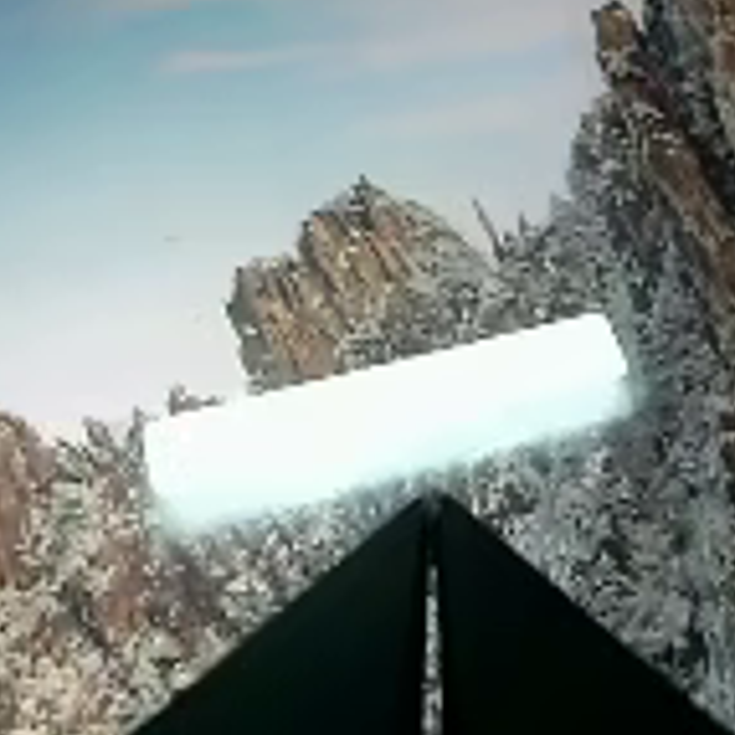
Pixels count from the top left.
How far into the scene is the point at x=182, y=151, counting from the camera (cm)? 56.1
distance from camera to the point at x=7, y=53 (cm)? 57.0
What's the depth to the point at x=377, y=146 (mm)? 576
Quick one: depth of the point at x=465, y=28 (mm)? 609
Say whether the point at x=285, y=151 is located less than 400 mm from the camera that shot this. No.
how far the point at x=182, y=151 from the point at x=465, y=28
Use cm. 15.7
